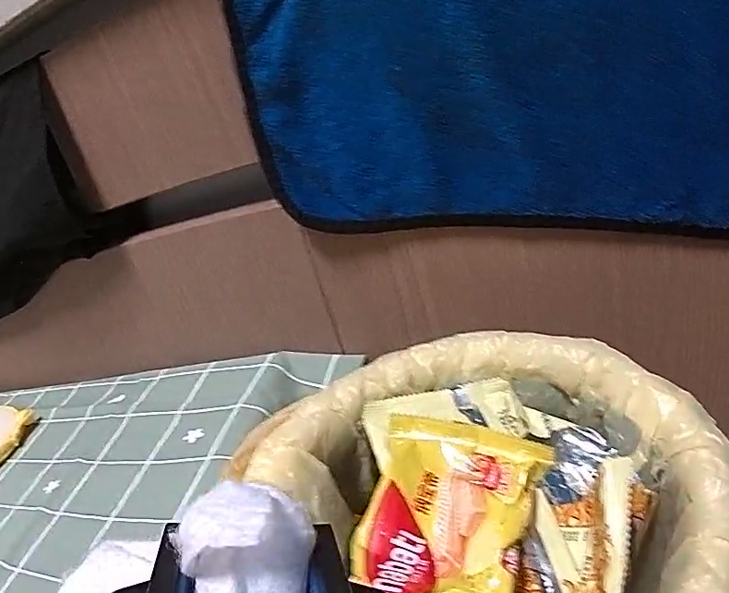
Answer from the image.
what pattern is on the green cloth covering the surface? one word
checked
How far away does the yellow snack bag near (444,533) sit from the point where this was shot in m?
0.218 m
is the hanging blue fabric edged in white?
no, the edging on the blue fabric is black.
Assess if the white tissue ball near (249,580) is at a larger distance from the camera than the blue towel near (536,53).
No
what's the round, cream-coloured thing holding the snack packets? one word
basket
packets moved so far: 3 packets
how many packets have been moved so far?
3 packets have been moved so far.
